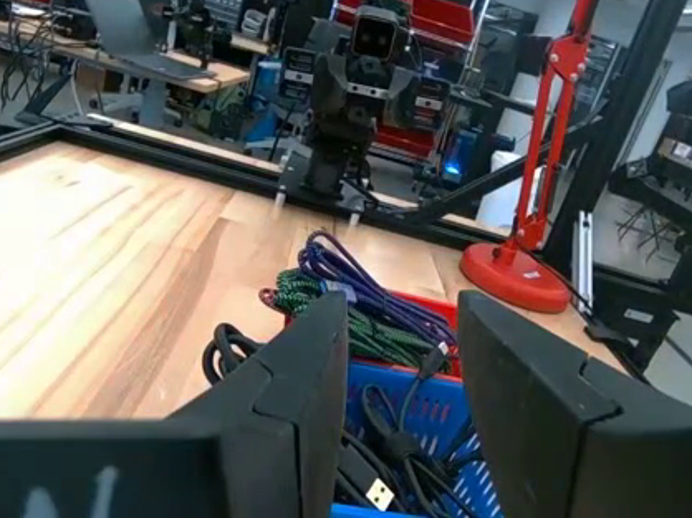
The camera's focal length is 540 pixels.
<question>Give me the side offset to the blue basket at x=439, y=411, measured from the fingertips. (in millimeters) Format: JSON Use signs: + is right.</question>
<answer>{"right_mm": 43}</answer>
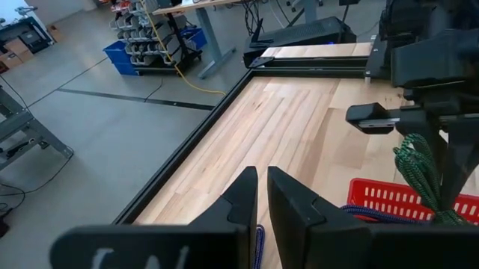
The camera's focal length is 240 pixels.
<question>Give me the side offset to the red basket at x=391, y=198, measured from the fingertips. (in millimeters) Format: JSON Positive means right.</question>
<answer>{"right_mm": 180}</answer>
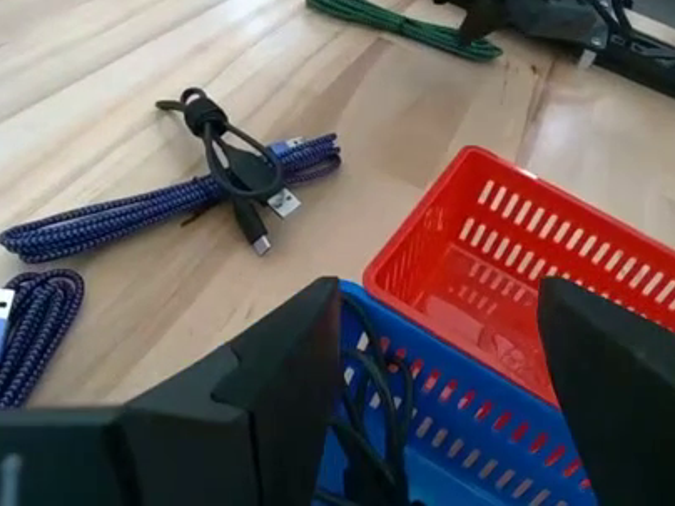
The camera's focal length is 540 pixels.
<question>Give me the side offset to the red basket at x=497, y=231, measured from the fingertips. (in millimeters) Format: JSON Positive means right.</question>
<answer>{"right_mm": 42}</answer>
